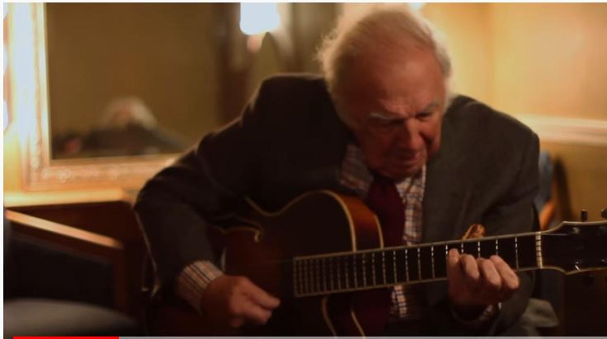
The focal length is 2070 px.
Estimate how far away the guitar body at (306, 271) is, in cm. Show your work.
Opposite edges: (223, 245), (382, 245)
Real span ~ 28.4 cm
Apparent span = 382 - 223 = 159 px
Depth = focal length * real span / apparent span = 2070 * 28.4 / 159 = 369.7 cm
